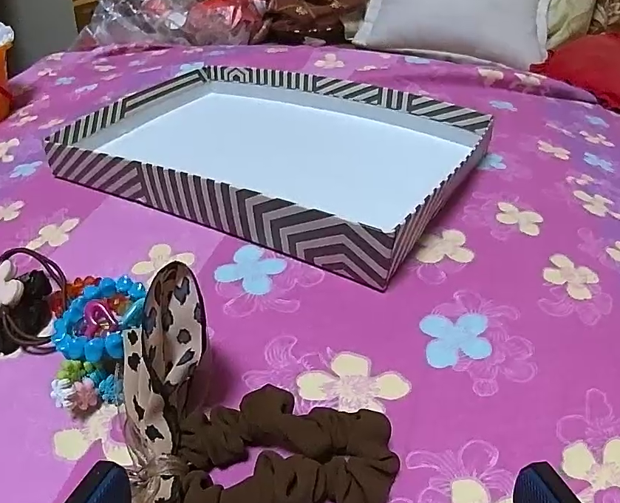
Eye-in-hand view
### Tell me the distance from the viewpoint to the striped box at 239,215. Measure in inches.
Approximately 10.2 in.

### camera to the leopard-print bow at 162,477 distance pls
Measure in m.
Approximately 0.134 m.

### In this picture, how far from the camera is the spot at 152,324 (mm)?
Approximately 148 mm.

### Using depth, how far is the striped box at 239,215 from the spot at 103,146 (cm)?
Approximately 23.5 cm.

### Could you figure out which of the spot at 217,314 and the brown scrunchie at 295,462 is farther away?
The spot at 217,314.

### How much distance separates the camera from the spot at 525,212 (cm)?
Approximately 30.7 cm.

